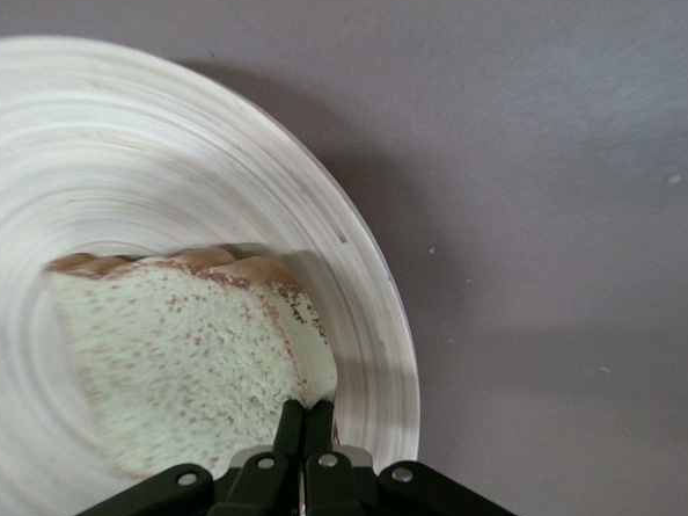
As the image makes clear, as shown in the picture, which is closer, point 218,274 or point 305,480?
point 305,480

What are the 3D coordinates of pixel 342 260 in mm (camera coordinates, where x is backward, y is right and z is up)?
(-171, -1, -1)

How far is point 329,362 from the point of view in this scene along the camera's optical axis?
0.167m

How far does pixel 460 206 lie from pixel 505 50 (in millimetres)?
64

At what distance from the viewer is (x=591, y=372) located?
8.02 inches

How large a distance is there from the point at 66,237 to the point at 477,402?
21.2cm

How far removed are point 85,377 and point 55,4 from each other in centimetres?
17.2

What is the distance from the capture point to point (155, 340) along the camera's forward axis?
7.43 inches

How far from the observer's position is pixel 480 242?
19.9 cm

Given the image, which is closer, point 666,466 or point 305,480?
point 305,480

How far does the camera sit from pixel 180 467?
11.0 centimetres

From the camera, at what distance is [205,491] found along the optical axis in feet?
0.352

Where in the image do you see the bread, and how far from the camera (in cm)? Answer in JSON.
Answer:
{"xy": [183, 354], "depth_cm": 18.6}

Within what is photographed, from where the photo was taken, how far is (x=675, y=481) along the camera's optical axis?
210 mm

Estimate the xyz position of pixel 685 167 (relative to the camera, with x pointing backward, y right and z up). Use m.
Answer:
(-0.178, 0.135, 0.036)

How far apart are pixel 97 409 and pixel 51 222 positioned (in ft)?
0.298

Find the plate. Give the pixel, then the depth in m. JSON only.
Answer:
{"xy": [139, 135], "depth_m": 0.178}

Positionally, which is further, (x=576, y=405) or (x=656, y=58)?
(x=576, y=405)

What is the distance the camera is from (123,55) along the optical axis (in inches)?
6.16
